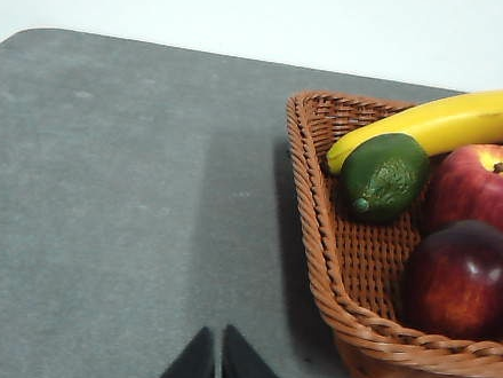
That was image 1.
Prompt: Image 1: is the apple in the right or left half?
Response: right

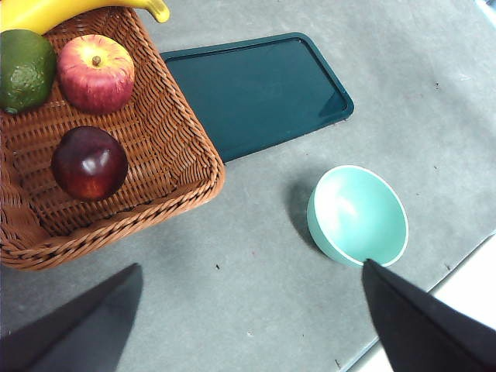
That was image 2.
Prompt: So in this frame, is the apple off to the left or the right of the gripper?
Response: left

